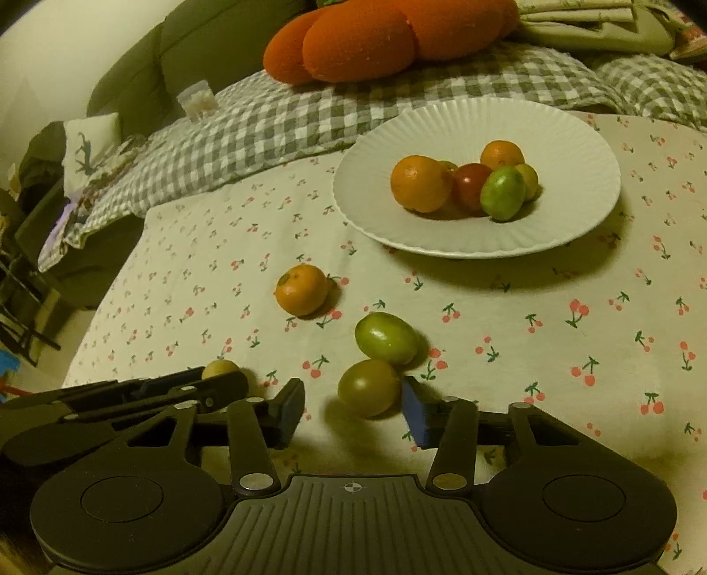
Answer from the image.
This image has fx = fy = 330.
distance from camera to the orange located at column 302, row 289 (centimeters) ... 20.9
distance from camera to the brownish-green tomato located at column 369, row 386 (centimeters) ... 15.6
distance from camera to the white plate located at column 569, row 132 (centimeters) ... 19.5
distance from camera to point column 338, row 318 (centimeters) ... 21.4
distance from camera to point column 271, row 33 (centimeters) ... 64.1
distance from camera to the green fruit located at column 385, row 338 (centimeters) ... 16.9
